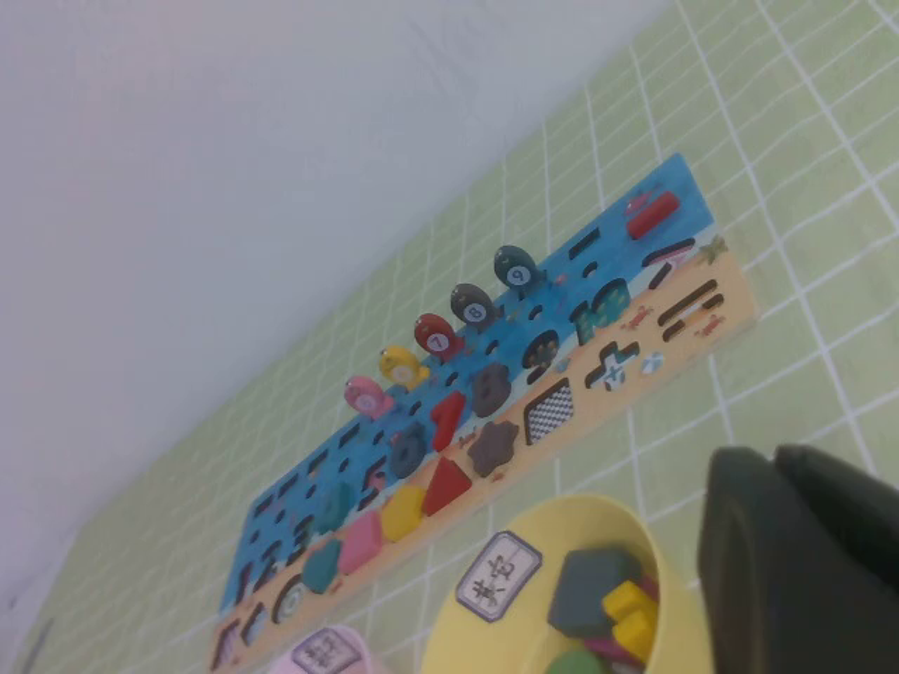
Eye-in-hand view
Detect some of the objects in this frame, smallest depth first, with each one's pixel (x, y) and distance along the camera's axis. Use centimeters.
- yellow block: [635, 633], 30.4 cm
- yellow block: [628, 597], 31.5 cm
- dark gray block: [587, 576], 34.3 cm
- yellow round bowl: [521, 642], 37.9 cm
- dark gray block: [493, 447], 49.7 cm
- red wooden triangle: [448, 480], 51.1 cm
- yellow block: [402, 514], 52.6 cm
- green block: [319, 570], 57.5 cm
- yellow duck toy: [398, 364], 63.0 cm
- pink duck toy: [363, 393], 64.8 cm
- blue wooden puzzle board: [278, 525], 68.6 cm

